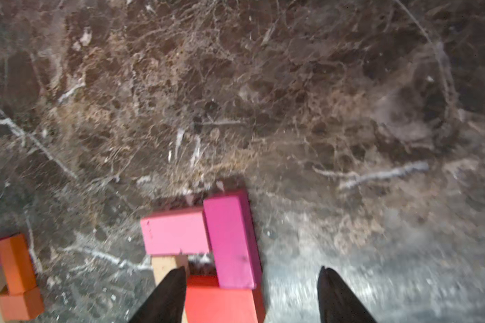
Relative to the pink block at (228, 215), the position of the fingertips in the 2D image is lower.
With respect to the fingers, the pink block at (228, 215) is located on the left.
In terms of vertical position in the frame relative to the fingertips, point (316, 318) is further down.
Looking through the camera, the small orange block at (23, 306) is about 10 inches away.
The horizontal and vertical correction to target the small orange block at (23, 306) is 10 inches left and 7 inches down.
